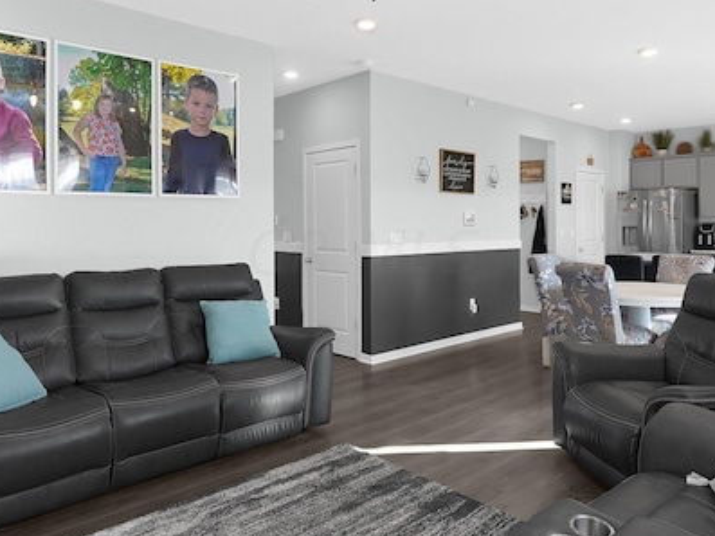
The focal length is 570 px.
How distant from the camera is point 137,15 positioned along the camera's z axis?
3.85 m

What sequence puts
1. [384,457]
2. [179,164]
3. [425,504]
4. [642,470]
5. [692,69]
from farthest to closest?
[692,69]
[179,164]
[384,457]
[425,504]
[642,470]

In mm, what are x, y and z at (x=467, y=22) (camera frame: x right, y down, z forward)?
(793, -1771, 4032)

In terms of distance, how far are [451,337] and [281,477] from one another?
11.1 ft

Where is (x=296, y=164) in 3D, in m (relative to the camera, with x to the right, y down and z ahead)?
(-0.66, -1.13, 6.17)

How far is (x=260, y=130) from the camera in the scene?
448 centimetres

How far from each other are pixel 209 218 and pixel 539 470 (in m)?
2.79

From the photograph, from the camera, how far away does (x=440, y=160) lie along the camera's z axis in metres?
5.88

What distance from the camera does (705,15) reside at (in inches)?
153

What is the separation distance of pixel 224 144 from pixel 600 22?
2894 mm

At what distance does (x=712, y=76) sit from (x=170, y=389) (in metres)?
5.66

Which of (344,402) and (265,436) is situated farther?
(344,402)

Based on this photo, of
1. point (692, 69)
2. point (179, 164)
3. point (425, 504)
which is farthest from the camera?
point (692, 69)

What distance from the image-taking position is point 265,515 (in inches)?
102

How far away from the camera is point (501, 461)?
10.4 feet

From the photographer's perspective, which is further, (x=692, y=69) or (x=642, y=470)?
(x=692, y=69)

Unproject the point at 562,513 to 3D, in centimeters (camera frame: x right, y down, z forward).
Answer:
(56, 67, 156)

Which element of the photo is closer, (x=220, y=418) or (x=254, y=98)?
(x=220, y=418)

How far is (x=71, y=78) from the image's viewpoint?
3594mm

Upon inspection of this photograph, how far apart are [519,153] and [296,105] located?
3140 millimetres

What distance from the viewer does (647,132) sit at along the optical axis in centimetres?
871

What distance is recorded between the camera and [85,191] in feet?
12.0

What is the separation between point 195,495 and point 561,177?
21.4 ft
